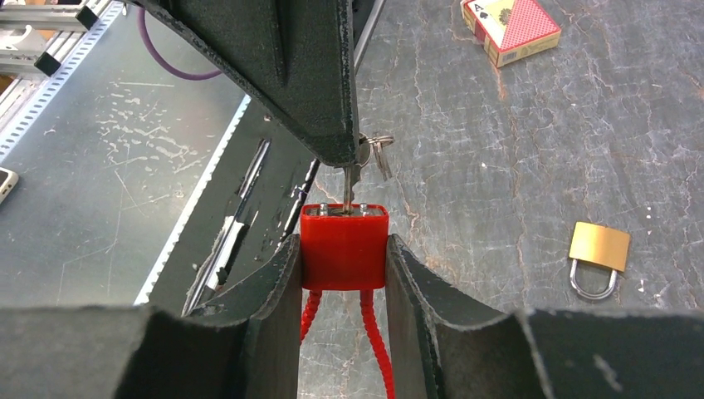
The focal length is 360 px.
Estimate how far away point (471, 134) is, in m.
0.352
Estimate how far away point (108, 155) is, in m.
0.456
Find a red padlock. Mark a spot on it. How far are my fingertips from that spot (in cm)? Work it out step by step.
Where the fingertips would meet: at (346, 241), depth ≈ 15.0 cm
Red padlock: at (343, 238), depth ≈ 13.3 cm
Forward = object depth - fingertip depth = 13.3 - 15.0 = -1.7 cm
Right of the fingertips ≈ -0.1 cm
Down from the fingertips ≈ -0.3 cm
Distance = √(forward² + right² + down²) = √((-1.7)² + (-0.1)² + (-0.3)²) = 1.7 cm
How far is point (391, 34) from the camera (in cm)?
43.9
